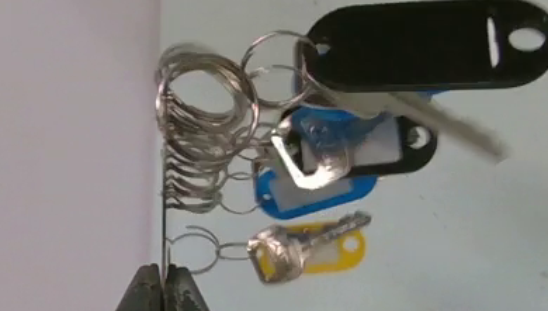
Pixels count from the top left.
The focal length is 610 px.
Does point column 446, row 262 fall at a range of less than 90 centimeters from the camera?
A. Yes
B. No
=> A.
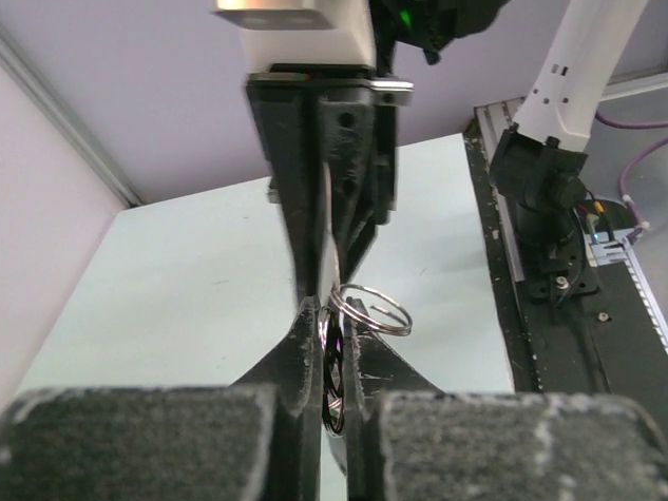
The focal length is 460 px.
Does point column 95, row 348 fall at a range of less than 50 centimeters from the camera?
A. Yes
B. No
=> B.
